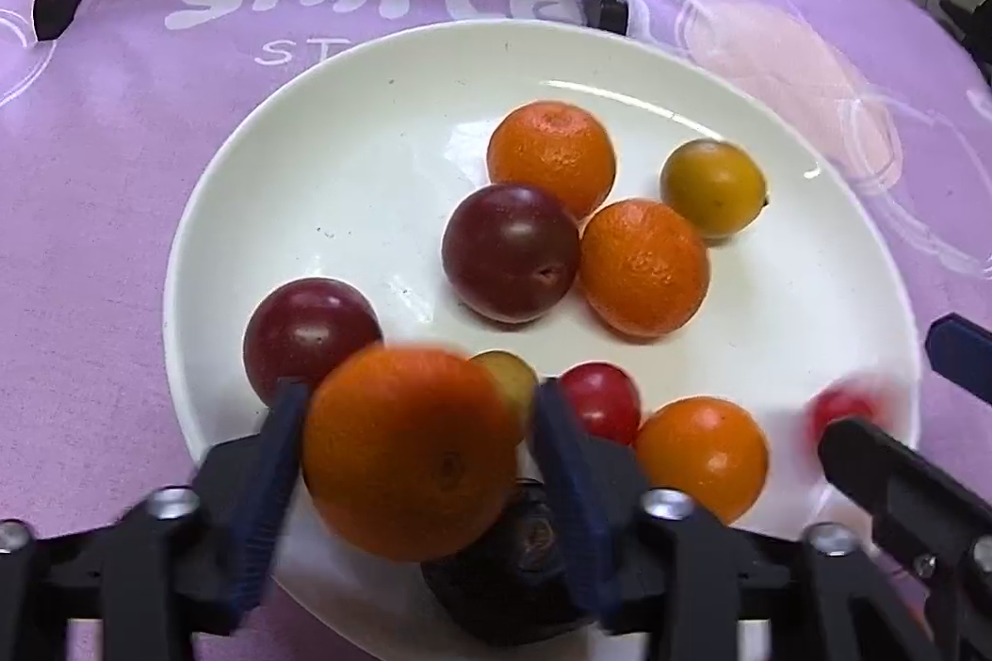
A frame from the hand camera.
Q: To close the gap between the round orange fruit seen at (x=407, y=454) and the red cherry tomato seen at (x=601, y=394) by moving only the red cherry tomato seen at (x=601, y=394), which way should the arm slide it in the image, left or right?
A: left
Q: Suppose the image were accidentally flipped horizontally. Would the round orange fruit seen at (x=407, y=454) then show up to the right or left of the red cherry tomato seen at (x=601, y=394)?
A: right
